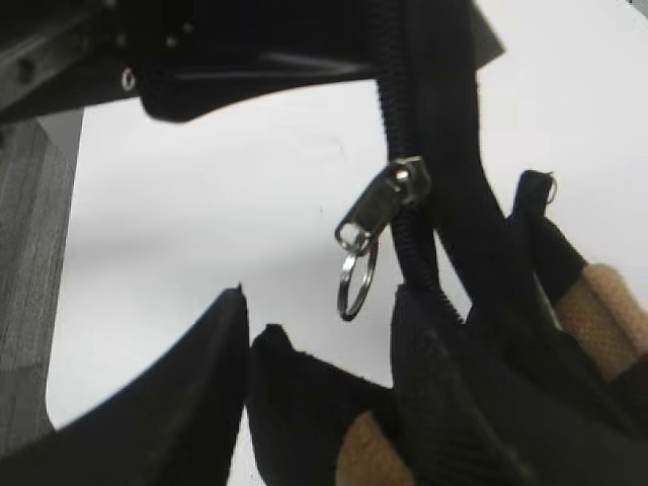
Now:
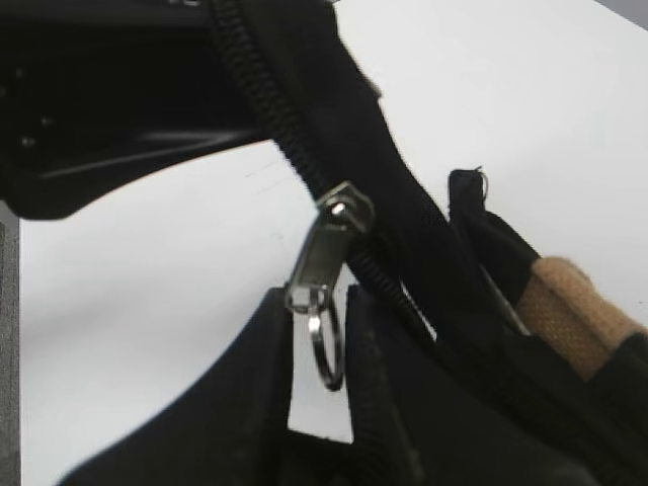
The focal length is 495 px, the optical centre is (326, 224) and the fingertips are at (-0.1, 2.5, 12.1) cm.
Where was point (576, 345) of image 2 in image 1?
[606, 348]
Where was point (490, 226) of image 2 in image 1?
[550, 227]
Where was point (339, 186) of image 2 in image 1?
[412, 158]
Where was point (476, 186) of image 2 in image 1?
[543, 190]
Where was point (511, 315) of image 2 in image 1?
[549, 312]
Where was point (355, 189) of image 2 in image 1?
[423, 166]
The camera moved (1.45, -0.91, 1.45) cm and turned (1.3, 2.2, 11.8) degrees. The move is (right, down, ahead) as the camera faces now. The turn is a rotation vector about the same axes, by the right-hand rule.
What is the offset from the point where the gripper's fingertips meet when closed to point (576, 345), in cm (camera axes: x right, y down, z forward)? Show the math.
Match in image 1: (606, 348)
Lens distortion: small
With the camera's turn undone = (606, 348) rotated by (-1.3, -2.2, -11.8) degrees = (603, 300)
Disparity in y = 300 - 345 = -45 px
Pixels from centre = 300 - 224 = 76 px
Depth = (focal length * move down - pixels from centre * move ahead) / disparity = (495 * (-0.91) - 76 * 1.45) / (-45) = (-450.45 - 110.2) / (-45) = -560.65 / (-45) = 12.5 cm
Right of the camera = (x - centre x) * depth / focal length = (576 - 326) * 12.5 / 495 = 6.3 cm
Down from the camera = (y - centre y) * depth / focal length = (345 - 224) * 12.5 / 495 = 3.1 cm
Offset = (right, down, depth) - fingertips = (6.3, 3.1, 12.5) - (-0.1, 2.5, 12.1) = (6.4, 0.6, 0.4) cm
Would closing now pinch that exact spot? no
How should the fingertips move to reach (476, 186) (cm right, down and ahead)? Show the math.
Match in image 1: (543, 190)
Lens distortion: small
With the camera's turn undone = (543, 190) rotated by (-1.3, -2.2, -11.8) degrees = (510, 161)
Disparity in x = 510 - 476 = 34 px
Pixels from centre = 510 - 326 = 184 px
Depth = (focal length * move right - pixels from centre * move ahead) / disparity = (495 * 1.45 - 184 * 1.45) / 34 = (717.75 - 266.8) / 34 = 450.95 / 34 = 13.3 cm
Right of the camera = (x - centre x) * depth / focal length = (476 - 326) * 13.3 / 495 = 4.0 cm
Down from the camera = (y - centre y) * depth / focal length = (186 - 224) * 13.3 / 495 = -1.0 cm
Offset = (right, down, depth) - fingertips = (4.0, -1.0, 13.3) - (-0.1, 2.5, 12.1) = (4.1, -3.5, 1.2) cm
Would closing now pinch that exact spot? no
